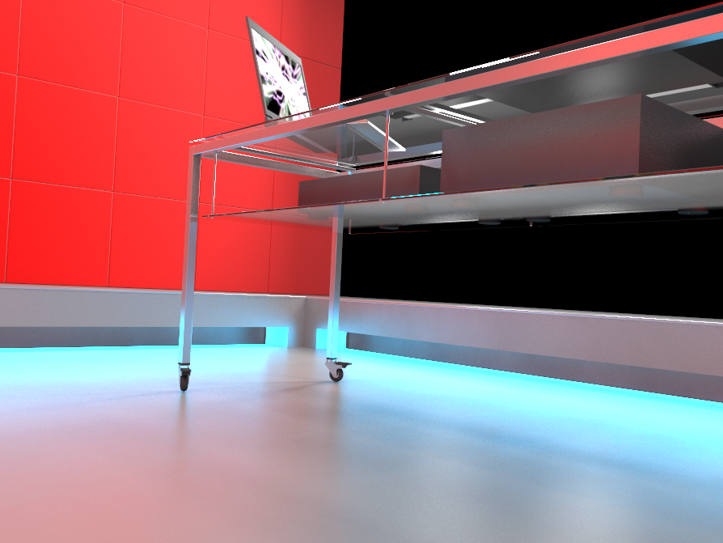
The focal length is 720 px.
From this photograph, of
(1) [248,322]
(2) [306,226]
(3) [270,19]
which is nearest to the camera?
(2) [306,226]

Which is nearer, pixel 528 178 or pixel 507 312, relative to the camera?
pixel 528 178

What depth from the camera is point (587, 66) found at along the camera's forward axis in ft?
3.55

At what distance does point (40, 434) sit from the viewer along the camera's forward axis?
1.34m

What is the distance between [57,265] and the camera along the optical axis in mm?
3554

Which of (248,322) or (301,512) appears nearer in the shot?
(301,512)

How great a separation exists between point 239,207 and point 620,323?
2537mm

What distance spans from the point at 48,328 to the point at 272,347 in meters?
1.02

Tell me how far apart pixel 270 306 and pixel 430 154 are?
165cm

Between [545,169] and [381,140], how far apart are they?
64 cm

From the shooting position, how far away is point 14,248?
3421 millimetres

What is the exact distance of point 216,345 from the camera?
11.3 feet

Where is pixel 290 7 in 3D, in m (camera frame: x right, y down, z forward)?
(-0.44, -1.65, 4.47)

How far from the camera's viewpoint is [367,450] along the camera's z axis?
4.42 feet

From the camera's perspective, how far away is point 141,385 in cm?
202

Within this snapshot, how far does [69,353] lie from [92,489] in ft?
6.29

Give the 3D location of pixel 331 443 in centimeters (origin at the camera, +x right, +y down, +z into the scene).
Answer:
(-6, 33, 139)

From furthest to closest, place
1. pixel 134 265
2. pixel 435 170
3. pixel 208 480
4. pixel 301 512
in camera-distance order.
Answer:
pixel 134 265, pixel 435 170, pixel 208 480, pixel 301 512

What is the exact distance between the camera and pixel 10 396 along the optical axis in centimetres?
174

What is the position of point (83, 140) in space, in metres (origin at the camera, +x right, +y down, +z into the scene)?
(-1.42, -0.67, 3.63)

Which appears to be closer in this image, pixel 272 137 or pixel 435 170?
pixel 435 170

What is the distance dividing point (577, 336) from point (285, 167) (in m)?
1.13

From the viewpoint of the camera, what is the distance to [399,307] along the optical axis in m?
3.08
